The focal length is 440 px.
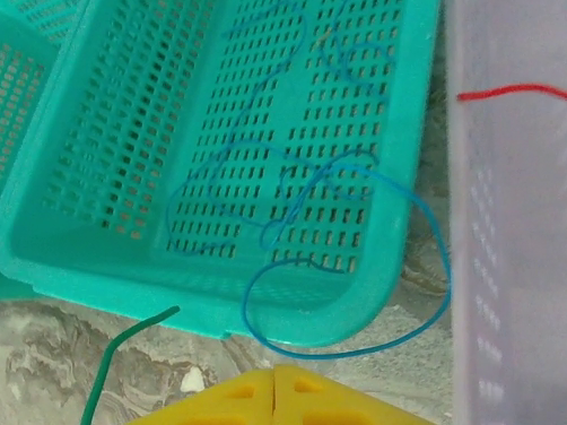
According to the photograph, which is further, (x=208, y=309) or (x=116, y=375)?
(x=116, y=375)

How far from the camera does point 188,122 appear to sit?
1.242 ft

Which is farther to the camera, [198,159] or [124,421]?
[198,159]

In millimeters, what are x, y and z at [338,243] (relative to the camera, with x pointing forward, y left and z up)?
(273, -34, -19)

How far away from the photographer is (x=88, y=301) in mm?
213

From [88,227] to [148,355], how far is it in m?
0.10

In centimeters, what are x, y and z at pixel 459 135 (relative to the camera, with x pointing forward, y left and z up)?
(17.6, -6.9, 3.0)

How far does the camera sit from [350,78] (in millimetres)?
313

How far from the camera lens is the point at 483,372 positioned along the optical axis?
16.2 centimetres

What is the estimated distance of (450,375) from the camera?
220 mm

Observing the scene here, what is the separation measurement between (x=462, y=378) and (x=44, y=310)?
14.84 inches

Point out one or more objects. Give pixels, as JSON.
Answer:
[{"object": "thin blue cable", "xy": [278, 225]}]

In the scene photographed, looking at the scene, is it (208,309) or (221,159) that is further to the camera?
(221,159)

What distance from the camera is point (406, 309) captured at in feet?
0.80

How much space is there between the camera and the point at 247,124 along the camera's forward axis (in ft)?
1.14

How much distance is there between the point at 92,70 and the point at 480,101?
0.26 meters

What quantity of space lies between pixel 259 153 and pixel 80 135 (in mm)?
130

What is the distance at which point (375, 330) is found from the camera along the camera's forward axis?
0.25 metres
